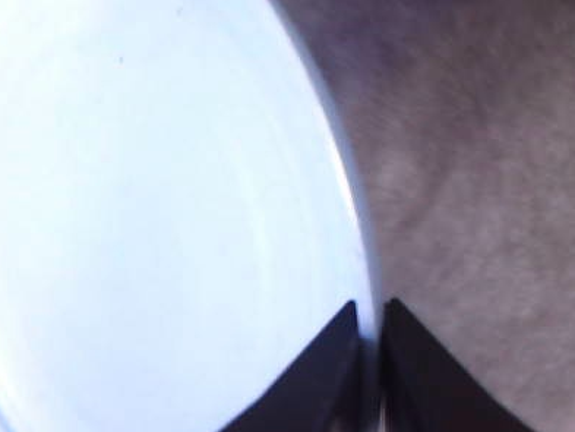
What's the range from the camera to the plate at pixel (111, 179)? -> About 0.174 m
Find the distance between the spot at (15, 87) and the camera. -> About 0.189 m
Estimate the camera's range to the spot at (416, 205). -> About 0.231 m
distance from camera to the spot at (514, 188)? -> About 0.212 m
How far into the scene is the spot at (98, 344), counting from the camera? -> About 0.190 m
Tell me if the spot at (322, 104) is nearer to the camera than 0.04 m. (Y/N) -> N
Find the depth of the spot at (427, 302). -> About 0.230 m
